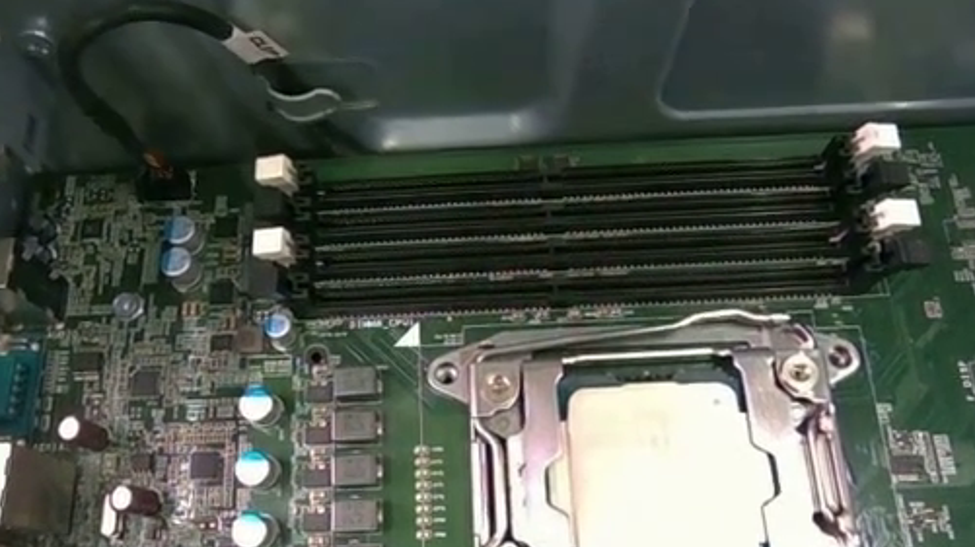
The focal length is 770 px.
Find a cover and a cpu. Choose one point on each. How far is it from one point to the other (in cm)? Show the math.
Cover: at (530, 458), depth ≈ 17.3 cm
Cpu: at (668, 477), depth ≈ 16.9 cm
Difference in the image plane ≈ 3.0 cm
Depth difference = 17.3 - 16.9 = 0.4 cm
Straight-line distance = √(difference in the image plane² + depth difference²) = √(3.0² + 0.4²) = 3.0 cm
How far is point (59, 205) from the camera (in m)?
0.209
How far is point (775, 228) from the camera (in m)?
0.192
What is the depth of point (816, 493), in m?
0.168
